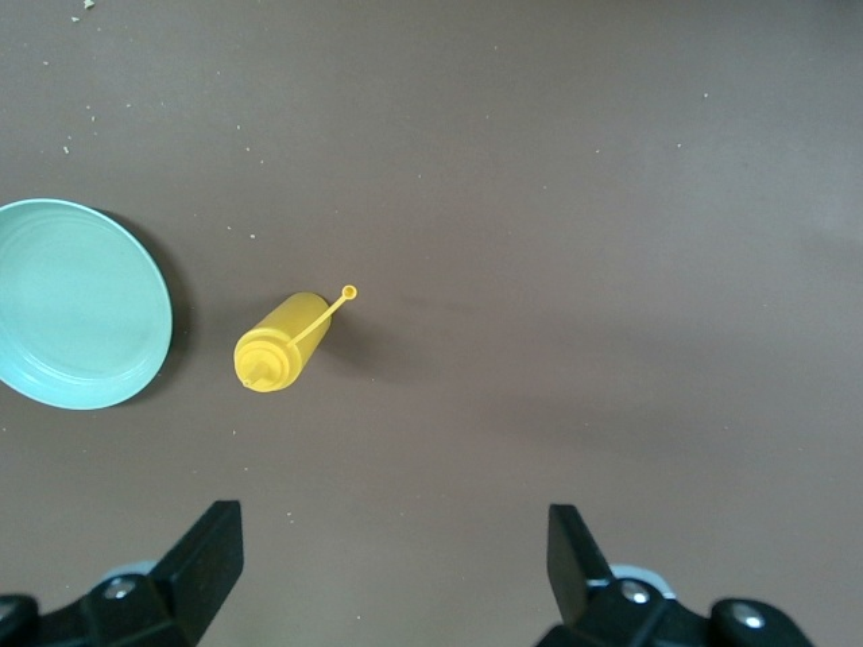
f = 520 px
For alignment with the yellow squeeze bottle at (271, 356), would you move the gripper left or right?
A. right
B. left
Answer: B
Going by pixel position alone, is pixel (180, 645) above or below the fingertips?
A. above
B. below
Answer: B
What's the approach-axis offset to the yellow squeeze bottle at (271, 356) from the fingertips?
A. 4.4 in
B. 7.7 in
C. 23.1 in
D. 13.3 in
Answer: B
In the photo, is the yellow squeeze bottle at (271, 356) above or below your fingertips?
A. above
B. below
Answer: A
